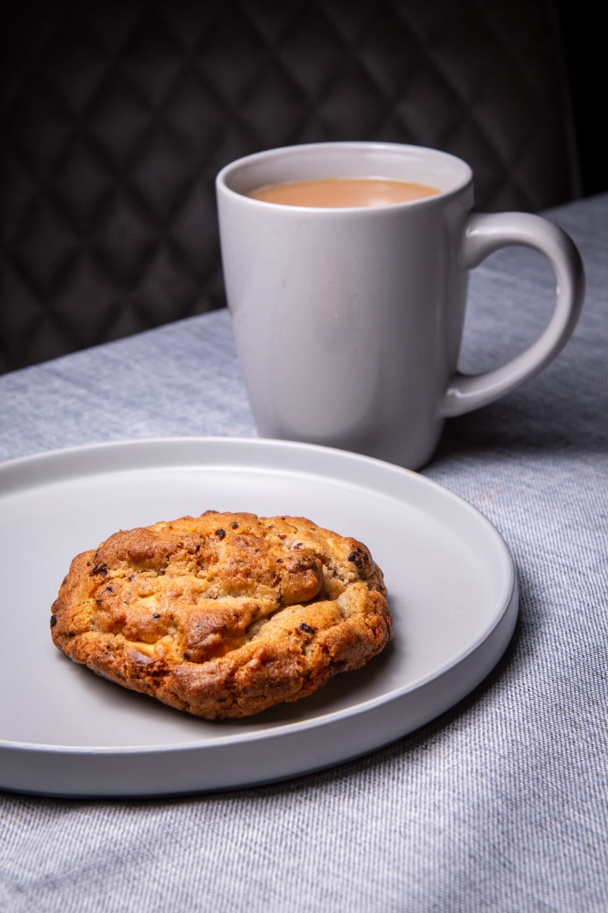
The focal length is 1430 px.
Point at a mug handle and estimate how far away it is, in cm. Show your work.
Position in the image: (562, 315)
Endpoints: (495, 399), (539, 216)
Apparent span = sqrt((539 - 495)^2 + (399 - 216)^2) = 188 px
True span ≈ 6.4 cm
Depth = focal length * true span / apparent span = 1430 * 6.4 / 188 = 48.7 cm
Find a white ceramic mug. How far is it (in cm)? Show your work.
Position in the image: (369, 298)
Endpoints: (222, 255), (558, 351)
Apparent span = sqrt((558 - 222)^2 + (351 - 255)^2) = 349 px
True span ≈ 11.9 cm
Depth = focal length * true span / apparent span = 1430 * 11.9 / 349 = 48.8 cm
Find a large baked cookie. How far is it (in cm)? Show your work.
Position in the image: (223, 612)
Endpoints: (51, 617), (387, 606)
Apparent span = sqrt((387 - 51)^2 + (617 - 606)^2) = 336 px
True span ≈ 9.2 cm
Depth = focal length * true span / apparent span = 1430 * 9.2 / 336 = 39.2 cm
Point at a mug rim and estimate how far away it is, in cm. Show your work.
Position in the image: (344, 147)
Endpoints: (217, 176), (472, 173)
Apparent span = sqrt((472 - 217)^2 + (176 - 173)^2) = 255 px
True span ≈ 9.1 cm
Depth = focal length * true span / apparent span = 1430 * 9.1 / 255 = 51.0 cm
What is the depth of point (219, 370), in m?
0.59
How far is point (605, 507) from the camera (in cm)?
47.6
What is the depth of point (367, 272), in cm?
46.7
